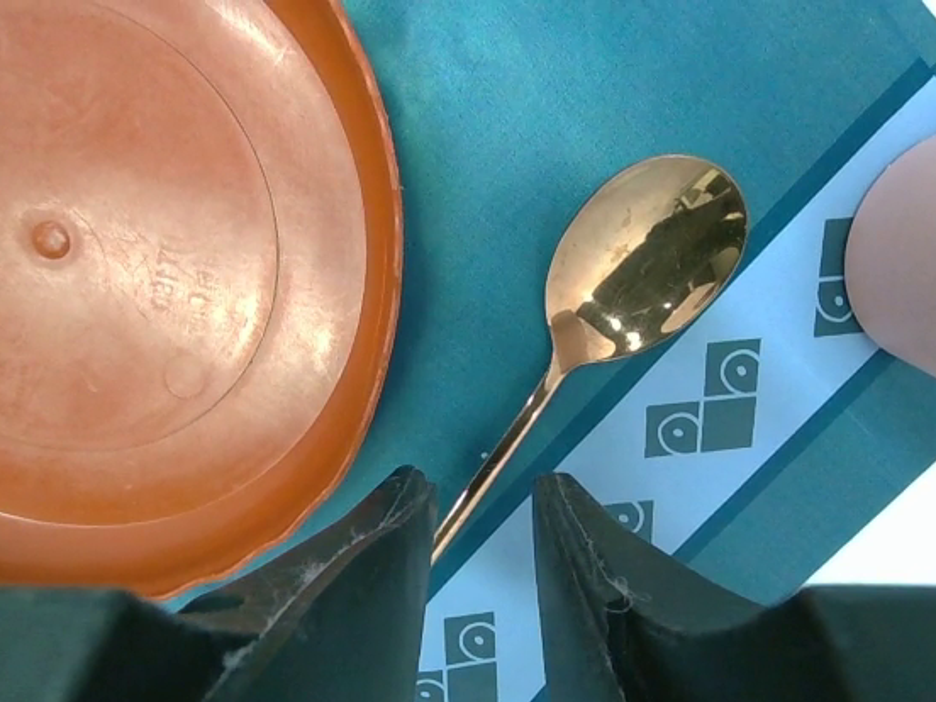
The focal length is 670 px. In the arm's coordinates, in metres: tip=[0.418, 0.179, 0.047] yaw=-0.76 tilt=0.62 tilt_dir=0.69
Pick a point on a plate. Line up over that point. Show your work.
Plate: at (124, 255)
Where the gripper would land: (473, 442)
Offset right in the picture: about -0.083 m
Offset up in the picture: about 0.049 m
Picture right, in the arm's axes = (cos(yaw), sin(yaw)) = (cos(-0.76), sin(-0.76)) = (0.725, -0.689)
Picture up, in the arm's axes = (-sin(yaw), cos(yaw)) = (0.689, 0.725)
Move = offset right * picture right + offset up * picture up = -0.083 * (0.725, -0.689) + 0.049 * (0.689, 0.725) = (-0.026, 0.093) m
Target = tip + move = (0.418, 0.179) + (-0.026, 0.093) = (0.392, 0.272) m
Length of the move = sqrt((-0.026)^2 + 0.093^2) = 0.097 m
Lined up to begin with (within 0.02 m)? 0.097 >= 0.02, so no
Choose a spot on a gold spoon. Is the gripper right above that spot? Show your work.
Gold spoon: at (641, 255)
Where the gripper would land: (473, 442)
Offset right in the picture: about 0.038 m
Offset up in the picture: about 0.050 m
Picture right, in the arm's axes = (cos(yaw), sin(yaw)) = (cos(-0.76), sin(-0.76)) = (0.725, -0.689)
Picture up, in the arm's axes = (-sin(yaw), cos(yaw)) = (0.689, 0.725)
Move = offset right * picture right + offset up * picture up = 0.038 * (0.725, -0.689) + 0.050 * (0.689, 0.725) = (0.062, 0.010) m
Target = tip + move = (0.418, 0.179) + (0.062, 0.010) = (0.480, 0.189) m
Length of the move = sqrt(0.062^2 + 0.010^2) = 0.063 m
Lined up (within 0.02 m)? 0.063 >= 0.02, so no
